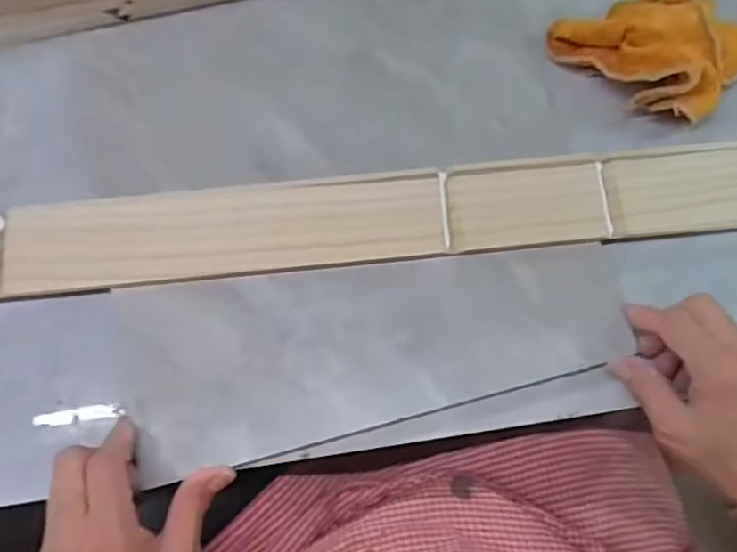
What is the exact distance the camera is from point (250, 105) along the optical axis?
43.2 cm

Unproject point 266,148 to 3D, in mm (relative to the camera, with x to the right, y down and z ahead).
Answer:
(-64, -82, 420)

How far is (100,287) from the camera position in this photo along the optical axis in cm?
41.4

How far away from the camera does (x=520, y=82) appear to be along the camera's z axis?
1.424 feet

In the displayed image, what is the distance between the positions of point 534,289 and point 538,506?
14.0cm

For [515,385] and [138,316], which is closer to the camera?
[515,385]

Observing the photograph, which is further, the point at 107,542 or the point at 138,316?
the point at 138,316

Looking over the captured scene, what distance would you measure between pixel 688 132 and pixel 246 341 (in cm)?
31.5

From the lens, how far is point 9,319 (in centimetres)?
42.7

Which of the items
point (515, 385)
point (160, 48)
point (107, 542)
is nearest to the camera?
point (107, 542)

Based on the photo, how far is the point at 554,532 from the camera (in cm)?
39.2

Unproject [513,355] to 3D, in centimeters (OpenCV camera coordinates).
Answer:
(8.7, 4.7, 38.2)

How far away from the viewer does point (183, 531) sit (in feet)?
1.20

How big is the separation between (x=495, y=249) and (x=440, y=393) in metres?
0.09

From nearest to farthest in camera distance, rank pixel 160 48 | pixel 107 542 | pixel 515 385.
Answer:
pixel 107 542, pixel 515 385, pixel 160 48

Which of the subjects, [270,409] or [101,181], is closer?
[270,409]

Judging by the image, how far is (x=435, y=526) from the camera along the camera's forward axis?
0.39 m

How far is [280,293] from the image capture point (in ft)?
1.34

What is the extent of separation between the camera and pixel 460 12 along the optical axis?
449 mm

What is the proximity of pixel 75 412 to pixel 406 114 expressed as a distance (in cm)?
27.7

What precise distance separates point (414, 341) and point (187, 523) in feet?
0.53

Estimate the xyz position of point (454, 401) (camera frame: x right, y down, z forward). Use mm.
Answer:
(51, 73, 379)

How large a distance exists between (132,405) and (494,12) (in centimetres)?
35.2
